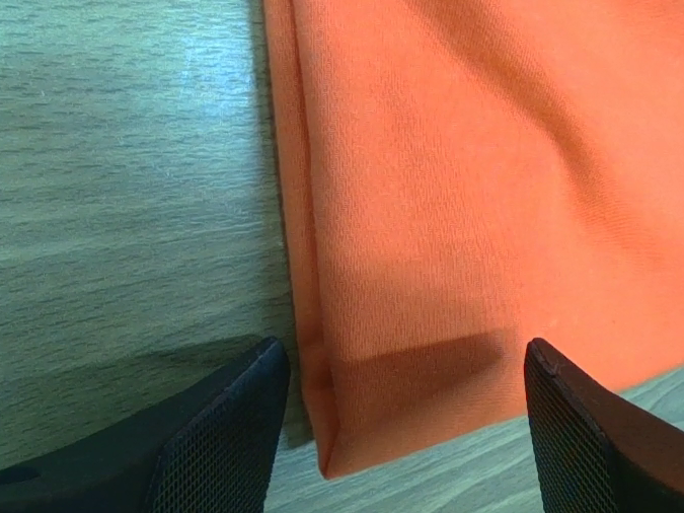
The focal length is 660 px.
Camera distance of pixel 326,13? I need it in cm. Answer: around 13.9 cm
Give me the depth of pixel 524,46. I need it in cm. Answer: around 15.6 cm
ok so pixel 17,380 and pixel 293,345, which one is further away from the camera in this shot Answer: pixel 293,345
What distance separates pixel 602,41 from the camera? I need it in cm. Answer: around 17.4 cm
